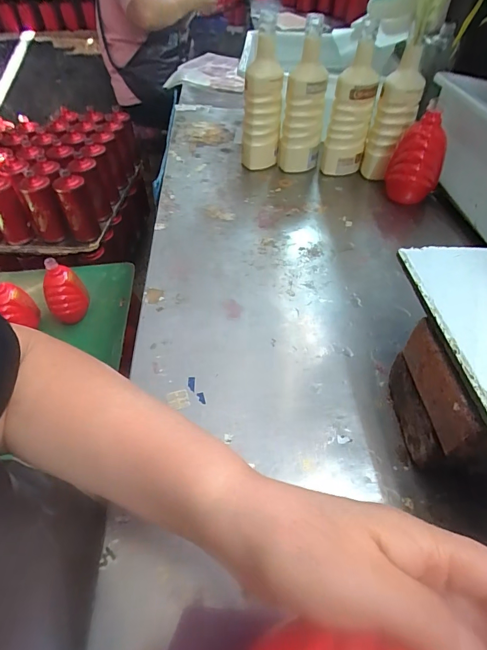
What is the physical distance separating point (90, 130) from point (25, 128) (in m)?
0.217

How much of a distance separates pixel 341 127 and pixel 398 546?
74.4cm

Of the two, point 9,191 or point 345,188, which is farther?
point 9,191

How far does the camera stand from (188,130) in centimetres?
94.5

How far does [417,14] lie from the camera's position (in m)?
0.644

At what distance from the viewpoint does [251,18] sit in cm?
107.9

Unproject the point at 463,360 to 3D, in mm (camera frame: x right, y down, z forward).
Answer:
(175, 28, 297)

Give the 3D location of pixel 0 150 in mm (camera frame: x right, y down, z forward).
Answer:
(-722, -517, 1112)

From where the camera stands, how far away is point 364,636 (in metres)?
0.166

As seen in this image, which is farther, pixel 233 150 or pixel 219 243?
pixel 233 150

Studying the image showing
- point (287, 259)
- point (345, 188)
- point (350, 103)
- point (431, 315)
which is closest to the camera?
point (431, 315)

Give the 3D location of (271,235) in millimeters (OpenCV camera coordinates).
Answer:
(47, -151, 635)

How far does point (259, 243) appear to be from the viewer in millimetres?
619

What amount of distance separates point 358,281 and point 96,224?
92.6 centimetres

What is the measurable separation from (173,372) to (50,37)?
1.691 meters

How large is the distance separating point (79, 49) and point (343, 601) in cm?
193.7

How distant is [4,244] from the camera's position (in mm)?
1132

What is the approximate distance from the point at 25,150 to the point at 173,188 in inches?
28.32

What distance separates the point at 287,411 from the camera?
0.404 m

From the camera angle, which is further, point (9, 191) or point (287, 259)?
point (9, 191)

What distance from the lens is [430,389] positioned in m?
0.332

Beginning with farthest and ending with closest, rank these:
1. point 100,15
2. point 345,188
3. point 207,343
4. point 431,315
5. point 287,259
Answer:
point 100,15
point 345,188
point 287,259
point 207,343
point 431,315

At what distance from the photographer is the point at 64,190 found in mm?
1023
